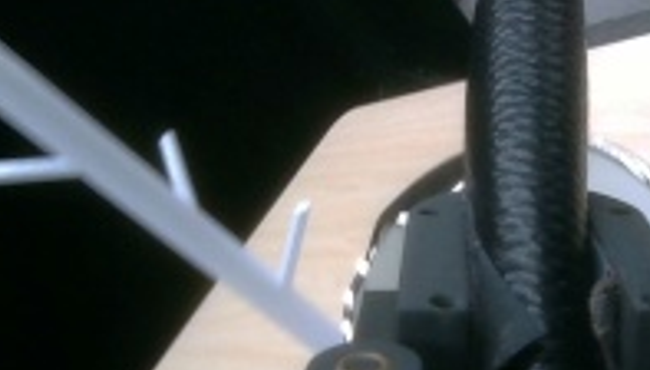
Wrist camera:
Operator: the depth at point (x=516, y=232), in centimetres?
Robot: The camera is 9.1 centimetres from point (x=516, y=232).
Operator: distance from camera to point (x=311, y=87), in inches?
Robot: 47.5 inches or so.
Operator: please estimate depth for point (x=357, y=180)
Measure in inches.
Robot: 23.4 inches from the camera.
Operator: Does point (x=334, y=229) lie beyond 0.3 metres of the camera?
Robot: yep
